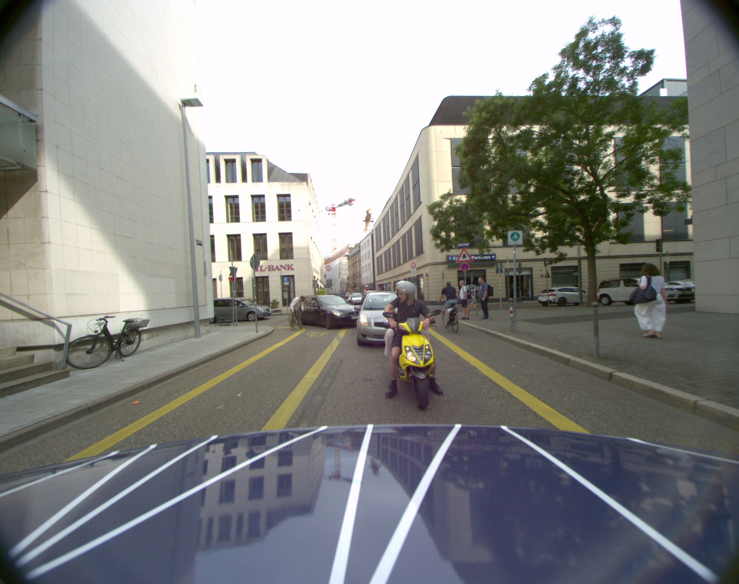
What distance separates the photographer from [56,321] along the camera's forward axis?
5.24 meters

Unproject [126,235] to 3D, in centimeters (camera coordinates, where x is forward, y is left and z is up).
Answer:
(696, 656, 161)

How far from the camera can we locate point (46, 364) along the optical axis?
5173 millimetres

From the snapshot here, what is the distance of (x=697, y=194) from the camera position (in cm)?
868

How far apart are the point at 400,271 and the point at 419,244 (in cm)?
1165

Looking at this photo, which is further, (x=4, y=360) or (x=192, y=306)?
(x=192, y=306)

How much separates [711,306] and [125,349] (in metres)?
17.4

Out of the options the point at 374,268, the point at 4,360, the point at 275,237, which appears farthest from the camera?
the point at 374,268

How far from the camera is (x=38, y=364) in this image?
5.16 meters

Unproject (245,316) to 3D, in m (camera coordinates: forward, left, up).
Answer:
(16.99, 8.21, -1.40)

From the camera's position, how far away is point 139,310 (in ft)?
23.8

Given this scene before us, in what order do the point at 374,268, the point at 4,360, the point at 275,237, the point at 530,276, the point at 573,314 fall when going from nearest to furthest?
the point at 4,360
the point at 573,314
the point at 275,237
the point at 530,276
the point at 374,268

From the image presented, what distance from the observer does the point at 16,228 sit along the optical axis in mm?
5028

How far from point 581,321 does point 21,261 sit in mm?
15203

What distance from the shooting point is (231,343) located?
9213 millimetres

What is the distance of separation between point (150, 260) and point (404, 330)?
820 centimetres

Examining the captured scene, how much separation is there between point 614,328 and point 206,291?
14361 mm

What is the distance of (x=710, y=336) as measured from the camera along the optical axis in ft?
20.3

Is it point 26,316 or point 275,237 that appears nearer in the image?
point 26,316

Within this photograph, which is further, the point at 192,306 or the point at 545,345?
the point at 192,306

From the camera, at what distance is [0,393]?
167 inches

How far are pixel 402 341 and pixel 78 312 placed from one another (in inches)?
281

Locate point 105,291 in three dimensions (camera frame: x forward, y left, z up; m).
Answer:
(6.31, 6.45, 0.08)
